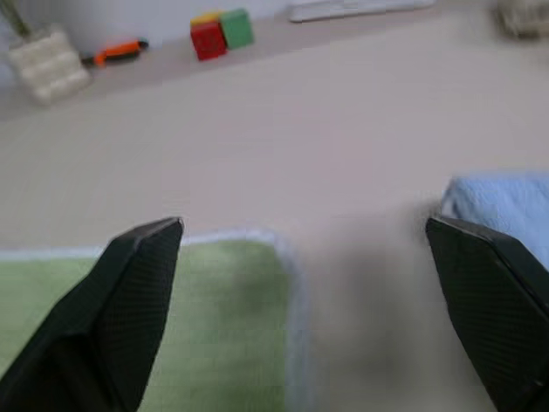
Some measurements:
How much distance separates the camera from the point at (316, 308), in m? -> 0.151 m.
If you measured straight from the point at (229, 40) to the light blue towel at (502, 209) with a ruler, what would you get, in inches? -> 17.1 in.
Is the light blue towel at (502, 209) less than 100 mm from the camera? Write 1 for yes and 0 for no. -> 0
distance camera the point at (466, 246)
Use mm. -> 80 mm.
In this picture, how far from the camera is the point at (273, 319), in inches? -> 6.0 in.
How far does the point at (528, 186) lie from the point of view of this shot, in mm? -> 129 mm.
